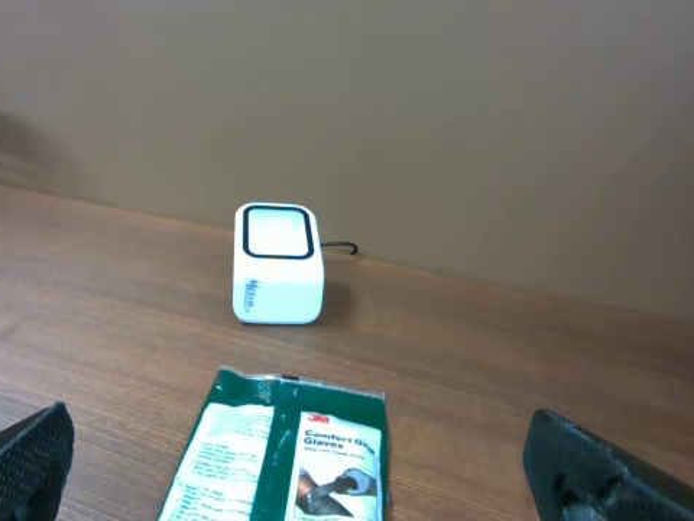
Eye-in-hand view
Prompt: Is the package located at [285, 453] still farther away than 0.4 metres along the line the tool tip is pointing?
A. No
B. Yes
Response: A.

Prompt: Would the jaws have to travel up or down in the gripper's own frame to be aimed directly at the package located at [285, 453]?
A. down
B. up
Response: A.

